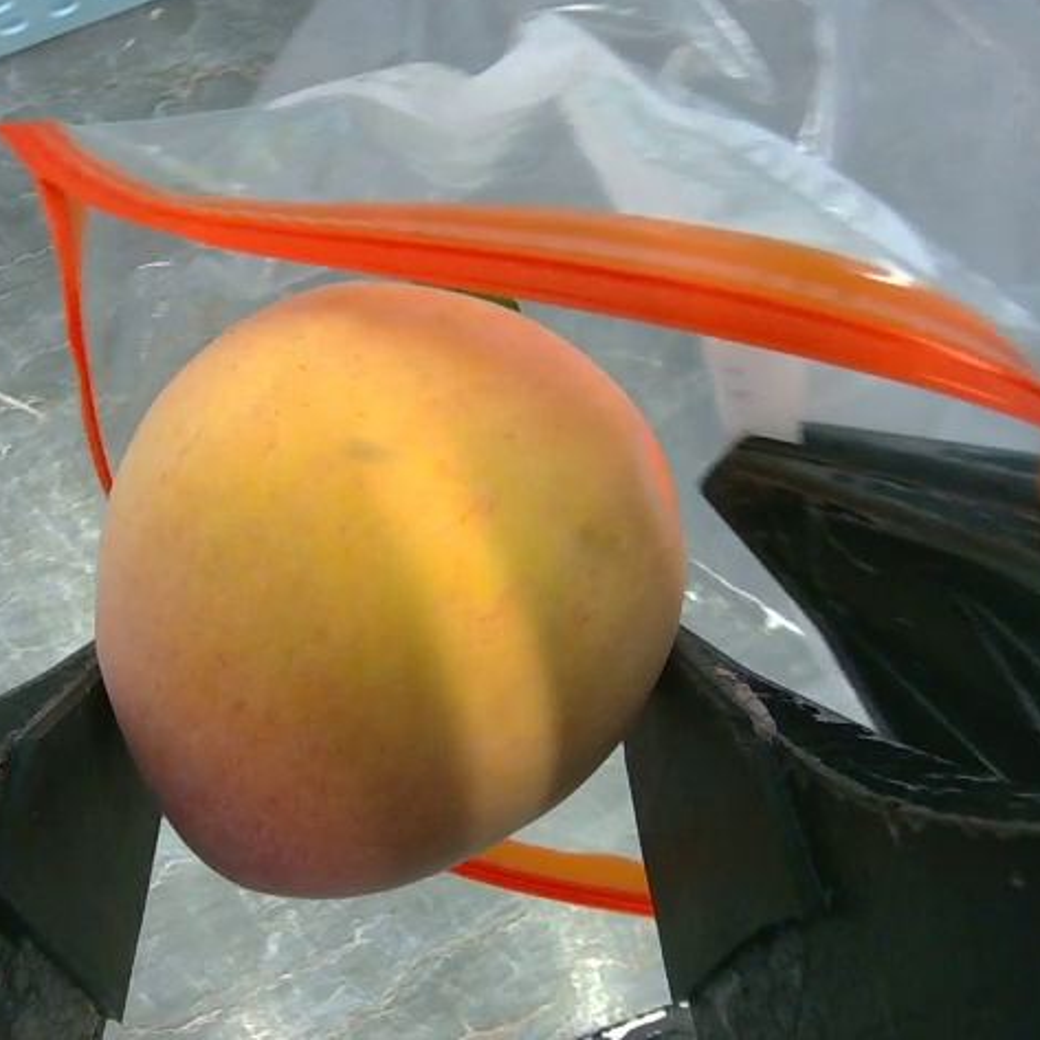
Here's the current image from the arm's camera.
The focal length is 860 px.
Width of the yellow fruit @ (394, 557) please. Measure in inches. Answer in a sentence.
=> The span of the yellow fruit @ (394, 557) from edge to edge is 2.8 in.
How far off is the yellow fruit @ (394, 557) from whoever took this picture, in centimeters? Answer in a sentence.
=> Looking through the camera, the yellow fruit @ (394, 557) is about 8.8 cm away.
